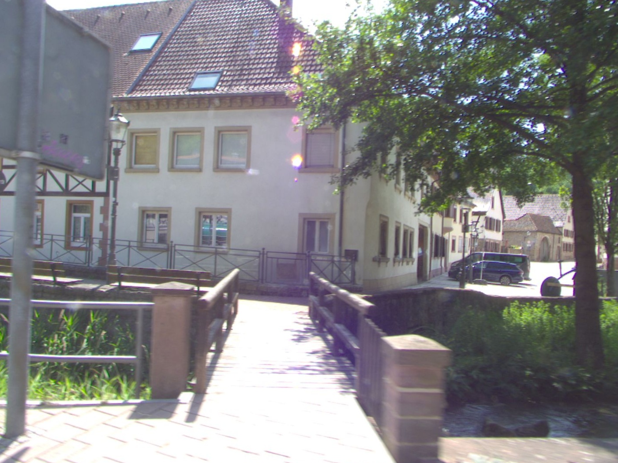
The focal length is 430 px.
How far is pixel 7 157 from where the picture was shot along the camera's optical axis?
10.0ft

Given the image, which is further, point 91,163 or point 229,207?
point 229,207

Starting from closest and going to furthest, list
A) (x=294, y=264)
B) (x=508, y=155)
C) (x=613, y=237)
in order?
(x=294, y=264), (x=508, y=155), (x=613, y=237)

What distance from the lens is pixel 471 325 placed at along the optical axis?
11335 mm

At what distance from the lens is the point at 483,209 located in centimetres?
5283

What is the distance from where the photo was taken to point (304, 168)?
1502 centimetres

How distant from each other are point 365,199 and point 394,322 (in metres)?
4.47

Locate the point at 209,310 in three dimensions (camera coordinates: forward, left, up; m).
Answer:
(8.35, 1.95, -1.48)

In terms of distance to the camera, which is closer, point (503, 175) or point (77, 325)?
point (77, 325)

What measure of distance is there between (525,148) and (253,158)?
8597mm

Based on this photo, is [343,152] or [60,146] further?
[343,152]

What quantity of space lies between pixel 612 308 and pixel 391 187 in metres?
8.84

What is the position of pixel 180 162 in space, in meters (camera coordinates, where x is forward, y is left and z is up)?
(16.16, 4.84, 2.50)

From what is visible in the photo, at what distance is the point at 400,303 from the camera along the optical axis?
1196cm

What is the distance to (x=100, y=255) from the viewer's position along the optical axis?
1652 cm

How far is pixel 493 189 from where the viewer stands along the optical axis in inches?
617

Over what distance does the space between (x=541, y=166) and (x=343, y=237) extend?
6993 mm

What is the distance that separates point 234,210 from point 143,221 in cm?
371

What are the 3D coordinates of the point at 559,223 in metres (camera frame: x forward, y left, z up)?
(75.65, -42.55, 1.29)

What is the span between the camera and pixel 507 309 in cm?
1547

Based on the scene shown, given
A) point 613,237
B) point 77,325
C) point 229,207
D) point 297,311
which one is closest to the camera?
point 77,325

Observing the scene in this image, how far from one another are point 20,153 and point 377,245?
13096 mm

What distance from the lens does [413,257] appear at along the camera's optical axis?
22842 millimetres
